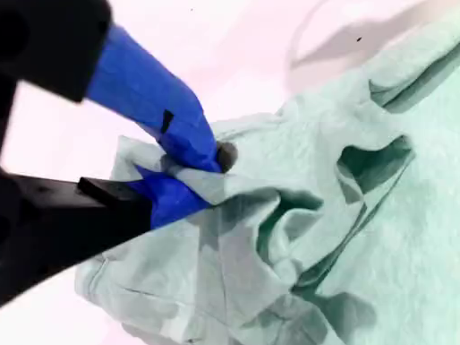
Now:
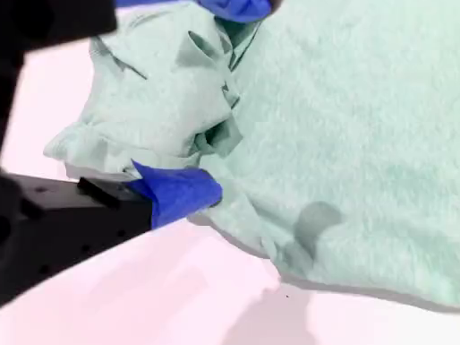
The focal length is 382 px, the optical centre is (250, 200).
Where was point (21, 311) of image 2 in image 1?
out of view
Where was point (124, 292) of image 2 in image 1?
out of view
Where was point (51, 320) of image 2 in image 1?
out of view
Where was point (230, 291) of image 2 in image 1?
out of view
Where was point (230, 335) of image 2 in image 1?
out of view
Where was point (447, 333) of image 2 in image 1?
out of view
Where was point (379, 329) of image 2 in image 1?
out of view
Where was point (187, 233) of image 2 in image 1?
out of view
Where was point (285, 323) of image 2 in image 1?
out of view
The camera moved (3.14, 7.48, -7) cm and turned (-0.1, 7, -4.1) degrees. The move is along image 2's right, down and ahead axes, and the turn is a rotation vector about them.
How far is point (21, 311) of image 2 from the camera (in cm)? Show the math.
Same point in image 1: out of view, so can't triangulate
Estimated depth: about 22.9 cm
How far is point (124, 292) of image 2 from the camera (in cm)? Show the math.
Same point in image 1: out of view, so can't triangulate
Estimated depth: about 19.5 cm
